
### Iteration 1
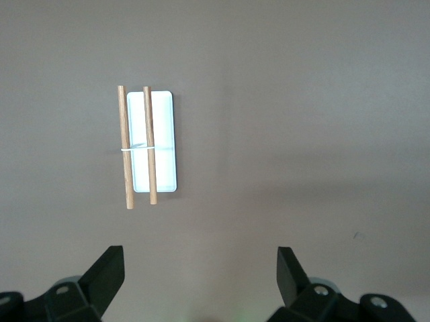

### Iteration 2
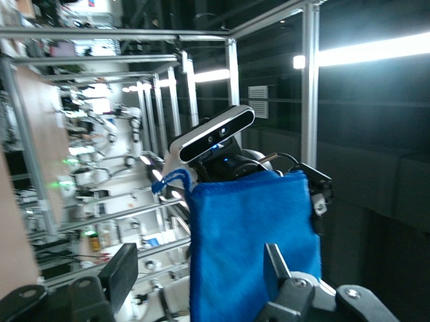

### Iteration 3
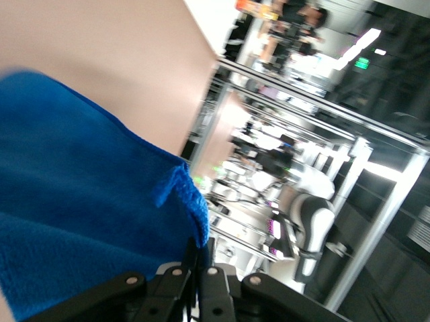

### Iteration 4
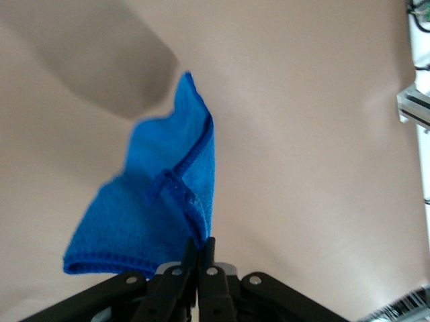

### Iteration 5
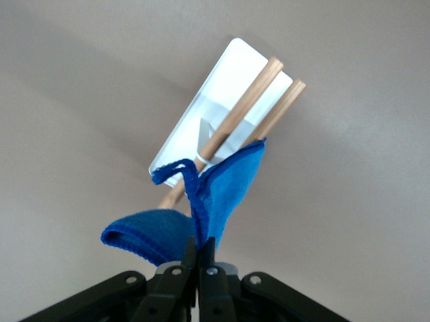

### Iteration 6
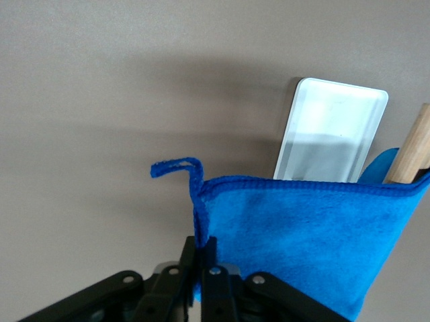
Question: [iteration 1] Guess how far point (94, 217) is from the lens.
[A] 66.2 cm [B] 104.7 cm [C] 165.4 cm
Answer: [A]

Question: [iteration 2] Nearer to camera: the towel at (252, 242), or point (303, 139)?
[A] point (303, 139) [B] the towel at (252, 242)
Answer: [B]

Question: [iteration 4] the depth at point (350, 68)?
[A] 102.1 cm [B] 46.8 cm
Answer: [B]

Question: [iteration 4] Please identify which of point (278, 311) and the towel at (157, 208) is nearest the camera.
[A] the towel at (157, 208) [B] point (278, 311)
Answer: [B]

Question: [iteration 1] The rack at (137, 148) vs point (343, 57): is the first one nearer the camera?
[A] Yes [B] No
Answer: [A]

